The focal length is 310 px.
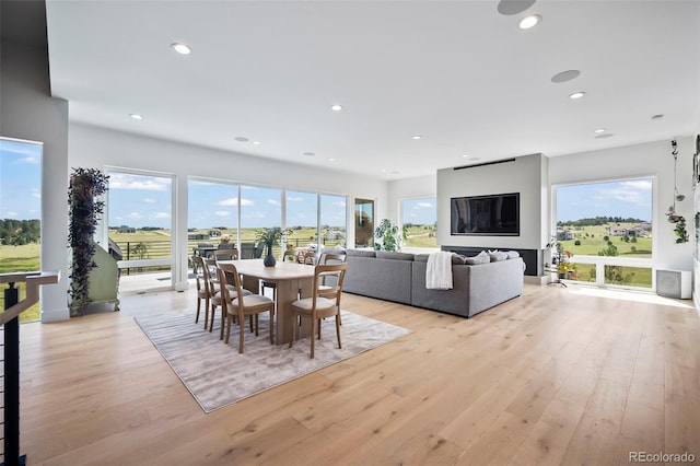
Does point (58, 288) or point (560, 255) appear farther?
point (560, 255)

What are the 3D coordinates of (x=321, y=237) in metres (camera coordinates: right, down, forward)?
(-0.81, 0.14, 8.59)

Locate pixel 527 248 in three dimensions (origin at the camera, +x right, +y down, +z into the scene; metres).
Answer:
(3.93, 0.35, 6.82)

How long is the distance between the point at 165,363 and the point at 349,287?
332 cm

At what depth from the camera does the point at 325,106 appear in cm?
412

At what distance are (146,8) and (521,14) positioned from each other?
280cm

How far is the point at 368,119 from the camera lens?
15.2ft

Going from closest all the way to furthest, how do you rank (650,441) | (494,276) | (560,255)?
(650,441) → (494,276) → (560,255)

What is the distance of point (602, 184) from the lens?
645cm

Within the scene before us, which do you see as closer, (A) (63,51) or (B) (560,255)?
(A) (63,51)

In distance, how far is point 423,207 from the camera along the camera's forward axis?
9.59m

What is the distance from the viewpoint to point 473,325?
386cm

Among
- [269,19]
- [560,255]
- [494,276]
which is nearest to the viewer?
[269,19]

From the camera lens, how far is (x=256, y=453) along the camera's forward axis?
166cm

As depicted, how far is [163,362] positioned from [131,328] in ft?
4.44

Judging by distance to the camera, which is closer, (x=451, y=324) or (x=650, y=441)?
(x=650, y=441)

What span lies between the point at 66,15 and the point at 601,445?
466 centimetres

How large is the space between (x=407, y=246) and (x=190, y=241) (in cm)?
641

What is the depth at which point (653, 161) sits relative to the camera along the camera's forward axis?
19.0ft

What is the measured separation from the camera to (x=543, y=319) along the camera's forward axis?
162 inches

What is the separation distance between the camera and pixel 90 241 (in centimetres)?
443

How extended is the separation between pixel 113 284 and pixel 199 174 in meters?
2.56

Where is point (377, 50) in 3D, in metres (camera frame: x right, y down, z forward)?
(0.25, -1.66, 2.81)
